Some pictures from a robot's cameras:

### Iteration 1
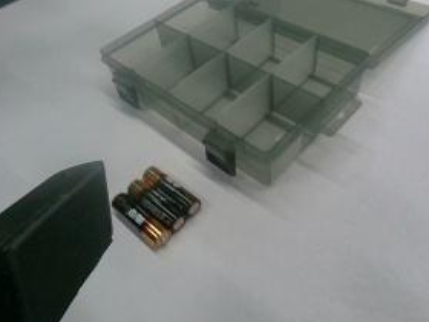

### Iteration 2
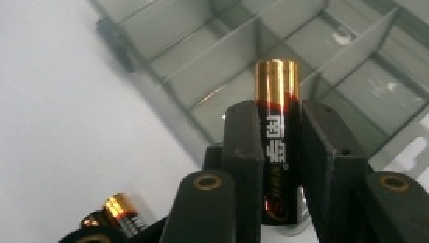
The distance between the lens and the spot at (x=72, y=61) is 25.0 centimetres.
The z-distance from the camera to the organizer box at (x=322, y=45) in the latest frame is 22.2 centimetres.
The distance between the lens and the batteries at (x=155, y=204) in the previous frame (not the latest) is 23.2 centimetres.
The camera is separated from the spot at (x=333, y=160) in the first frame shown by 24.5 centimetres.
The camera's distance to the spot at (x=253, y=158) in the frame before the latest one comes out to 21.6 centimetres.
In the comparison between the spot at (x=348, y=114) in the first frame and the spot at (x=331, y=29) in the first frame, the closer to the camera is the spot at (x=348, y=114) in the first frame.
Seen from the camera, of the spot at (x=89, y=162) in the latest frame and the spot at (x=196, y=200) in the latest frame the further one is the spot at (x=89, y=162) in the latest frame.
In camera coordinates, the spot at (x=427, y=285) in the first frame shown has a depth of 18.4 centimetres.
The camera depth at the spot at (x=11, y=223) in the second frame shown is 20.9 centimetres.
